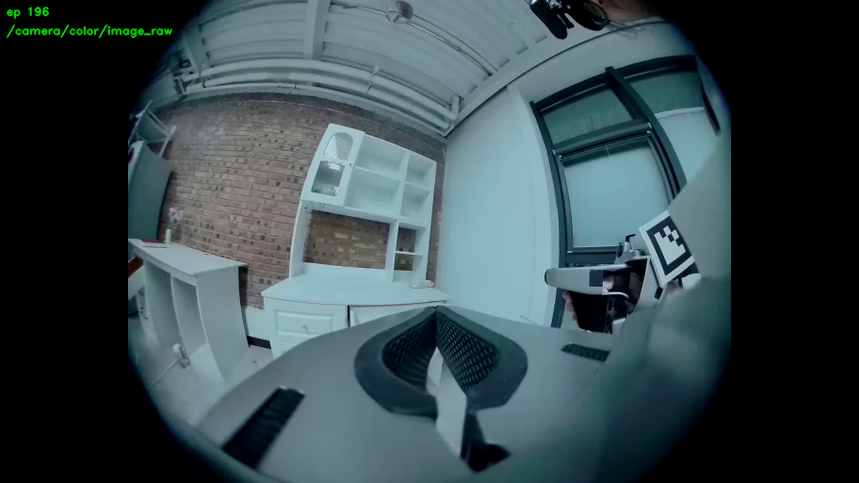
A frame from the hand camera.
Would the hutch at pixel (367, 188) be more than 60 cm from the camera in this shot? yes
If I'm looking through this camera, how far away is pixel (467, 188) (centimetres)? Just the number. 136.0
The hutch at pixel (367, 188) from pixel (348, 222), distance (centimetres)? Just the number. 34.7
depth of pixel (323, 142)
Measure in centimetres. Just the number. 76.7
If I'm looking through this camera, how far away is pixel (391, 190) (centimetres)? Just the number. 127.0
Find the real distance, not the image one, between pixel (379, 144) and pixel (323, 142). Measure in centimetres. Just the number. 45.5
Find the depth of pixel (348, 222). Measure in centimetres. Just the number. 114.9
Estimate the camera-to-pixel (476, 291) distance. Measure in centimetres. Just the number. 110.5
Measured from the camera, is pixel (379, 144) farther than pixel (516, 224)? yes
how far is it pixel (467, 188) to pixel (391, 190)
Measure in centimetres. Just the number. 74.6
